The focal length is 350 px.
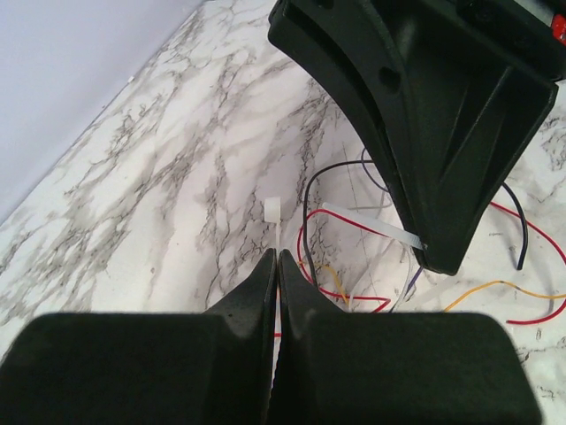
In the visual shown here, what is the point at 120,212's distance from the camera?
39.2cm

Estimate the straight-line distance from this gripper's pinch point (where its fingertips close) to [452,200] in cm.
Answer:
7.7

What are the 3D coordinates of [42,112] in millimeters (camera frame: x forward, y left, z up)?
(506, 354, 150)

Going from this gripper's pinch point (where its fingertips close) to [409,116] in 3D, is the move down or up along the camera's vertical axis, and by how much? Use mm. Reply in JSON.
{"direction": "up", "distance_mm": 51}

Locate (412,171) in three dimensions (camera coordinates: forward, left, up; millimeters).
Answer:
(126, -47, 15)

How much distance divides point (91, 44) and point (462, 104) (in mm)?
606

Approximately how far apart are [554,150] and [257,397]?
1.019 ft

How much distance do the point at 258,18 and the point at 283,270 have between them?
555 mm

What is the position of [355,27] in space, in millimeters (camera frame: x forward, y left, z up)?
(107, -23, 58)

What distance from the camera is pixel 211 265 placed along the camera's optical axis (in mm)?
310

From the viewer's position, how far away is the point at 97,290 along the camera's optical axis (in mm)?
336

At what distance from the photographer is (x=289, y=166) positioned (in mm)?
349

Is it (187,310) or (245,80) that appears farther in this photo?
(245,80)

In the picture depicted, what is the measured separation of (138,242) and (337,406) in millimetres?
362

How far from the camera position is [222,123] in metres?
0.426

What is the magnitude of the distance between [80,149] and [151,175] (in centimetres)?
17.2

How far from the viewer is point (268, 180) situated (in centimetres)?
34.7

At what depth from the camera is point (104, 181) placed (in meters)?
0.436

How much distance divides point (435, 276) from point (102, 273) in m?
0.309

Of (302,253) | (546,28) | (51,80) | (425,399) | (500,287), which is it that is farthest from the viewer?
(51,80)

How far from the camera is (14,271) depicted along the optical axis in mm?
393

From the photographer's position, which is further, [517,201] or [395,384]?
[517,201]

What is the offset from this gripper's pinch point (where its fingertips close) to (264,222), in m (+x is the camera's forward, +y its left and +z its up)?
(0.168, 0.010, 0.010)

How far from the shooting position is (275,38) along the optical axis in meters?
0.136

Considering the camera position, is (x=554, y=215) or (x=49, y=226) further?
(x=49, y=226)

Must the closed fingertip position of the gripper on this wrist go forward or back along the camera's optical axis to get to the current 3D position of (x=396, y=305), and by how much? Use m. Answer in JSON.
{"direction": "forward", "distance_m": 0.091}

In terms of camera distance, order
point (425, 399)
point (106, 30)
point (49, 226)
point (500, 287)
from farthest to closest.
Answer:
point (106, 30) → point (49, 226) → point (500, 287) → point (425, 399)
